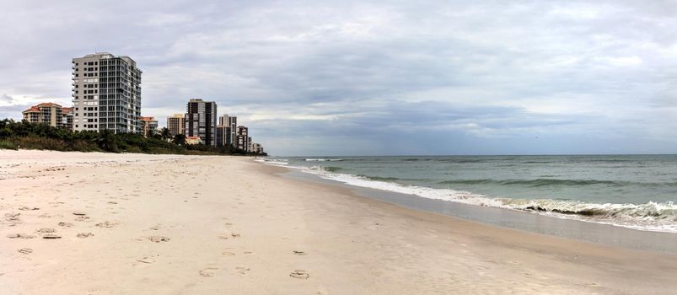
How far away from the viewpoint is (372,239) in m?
6.41

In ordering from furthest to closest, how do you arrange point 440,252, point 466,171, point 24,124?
point 24,124, point 466,171, point 440,252

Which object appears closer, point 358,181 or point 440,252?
point 440,252

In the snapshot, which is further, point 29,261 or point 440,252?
point 440,252

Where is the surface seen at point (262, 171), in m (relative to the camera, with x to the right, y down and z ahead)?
(-6.68, 2.12, 33.41)

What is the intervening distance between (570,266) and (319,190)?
11914 mm

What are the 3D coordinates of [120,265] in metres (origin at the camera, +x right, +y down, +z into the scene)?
(-2.30, 1.24, 4.00)

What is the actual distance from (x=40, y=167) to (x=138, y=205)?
1537cm

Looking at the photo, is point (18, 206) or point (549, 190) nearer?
point (18, 206)

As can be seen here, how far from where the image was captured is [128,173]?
692 inches

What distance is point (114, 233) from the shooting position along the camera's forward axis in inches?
212

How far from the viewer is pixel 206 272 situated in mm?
3961

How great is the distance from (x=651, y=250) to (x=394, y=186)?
14.5 metres

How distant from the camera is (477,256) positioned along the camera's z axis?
5.57 metres

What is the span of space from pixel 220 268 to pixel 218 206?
5.00 metres

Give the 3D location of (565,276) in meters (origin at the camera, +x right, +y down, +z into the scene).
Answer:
(2.79, 1.59, 4.66)

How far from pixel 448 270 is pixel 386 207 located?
715 cm

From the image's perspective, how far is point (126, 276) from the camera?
12.1ft

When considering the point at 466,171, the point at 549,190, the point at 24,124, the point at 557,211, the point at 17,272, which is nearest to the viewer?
the point at 17,272

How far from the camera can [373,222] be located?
8.38m

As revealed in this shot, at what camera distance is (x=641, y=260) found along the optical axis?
5820 millimetres

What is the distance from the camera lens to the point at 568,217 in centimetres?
1077

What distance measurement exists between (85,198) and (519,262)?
8641 mm
